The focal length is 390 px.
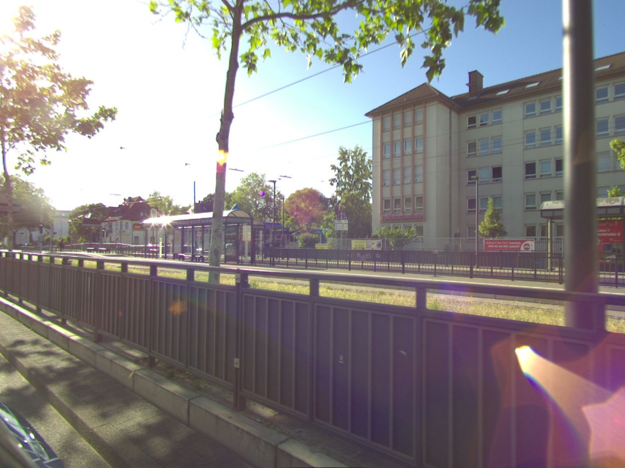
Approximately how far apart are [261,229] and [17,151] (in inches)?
846

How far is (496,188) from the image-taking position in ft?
141

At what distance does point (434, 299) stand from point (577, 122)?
30.8 ft

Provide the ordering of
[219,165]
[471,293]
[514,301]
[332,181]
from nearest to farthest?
[219,165] → [514,301] → [471,293] → [332,181]

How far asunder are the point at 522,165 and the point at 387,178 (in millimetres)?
14594

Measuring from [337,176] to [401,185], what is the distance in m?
9.23

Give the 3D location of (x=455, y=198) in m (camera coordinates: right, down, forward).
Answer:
(16.98, -4.12, 45.39)

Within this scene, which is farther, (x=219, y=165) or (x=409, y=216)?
(x=409, y=216)

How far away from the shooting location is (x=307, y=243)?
48413 millimetres

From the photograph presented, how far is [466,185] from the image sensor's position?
45336 mm

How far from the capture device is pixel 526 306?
8796 mm

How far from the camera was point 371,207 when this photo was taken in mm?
47677

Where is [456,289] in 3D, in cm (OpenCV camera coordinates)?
(420, 159, 1120)

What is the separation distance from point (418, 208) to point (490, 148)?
12.4 m

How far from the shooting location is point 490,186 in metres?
43.3

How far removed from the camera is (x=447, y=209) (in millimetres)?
43822

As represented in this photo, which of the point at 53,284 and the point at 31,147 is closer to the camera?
the point at 53,284

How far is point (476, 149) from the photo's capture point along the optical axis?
4457 centimetres

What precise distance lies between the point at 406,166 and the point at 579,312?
3770 centimetres

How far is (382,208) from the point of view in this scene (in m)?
46.9

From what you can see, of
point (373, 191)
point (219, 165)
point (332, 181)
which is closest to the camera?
point (219, 165)

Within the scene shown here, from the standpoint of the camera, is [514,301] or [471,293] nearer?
[514,301]

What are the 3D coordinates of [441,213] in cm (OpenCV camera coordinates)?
(1440, -221, 4273)
